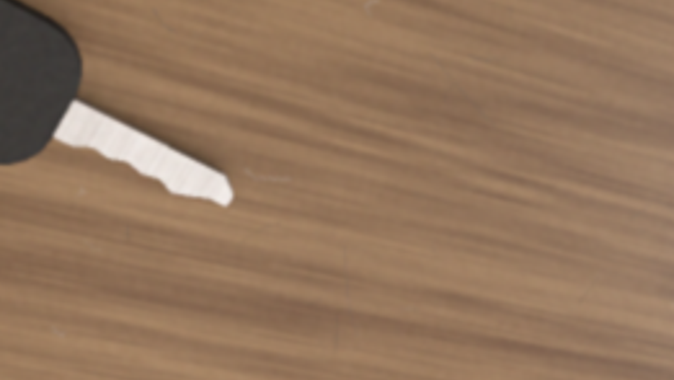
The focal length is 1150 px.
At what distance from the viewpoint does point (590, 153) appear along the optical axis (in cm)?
19.0

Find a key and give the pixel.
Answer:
(16, 91)

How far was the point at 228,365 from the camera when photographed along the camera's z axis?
20.1 centimetres

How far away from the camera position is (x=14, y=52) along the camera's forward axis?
168 millimetres

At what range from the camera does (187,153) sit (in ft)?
0.592

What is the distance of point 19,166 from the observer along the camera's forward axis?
0.180 meters

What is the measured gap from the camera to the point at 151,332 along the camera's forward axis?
0.643ft
